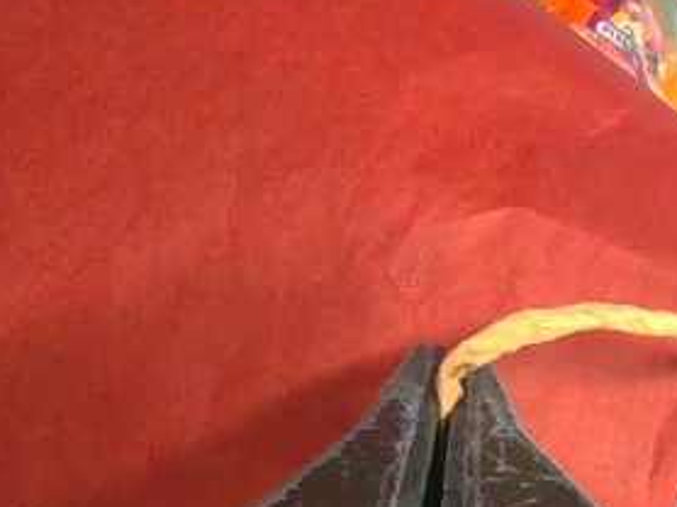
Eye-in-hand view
Input: distance from camera to the spot at <354, 174>?
Output: 19.1 cm
Input: Which has more distance from the camera: the spot at <66, 315> or the spot at <670, 40>?
Output: the spot at <670, 40>
Input: Can you measure the spot at <291, 388> to the spot at <15, 418>?
Output: 5.0 cm
Input: Depth reading at the spot at <18, 374>?
Output: 18.8 cm
Input: Compute the depth of the spot at <566, 354> in camera coordinates.
Output: 17.5 cm
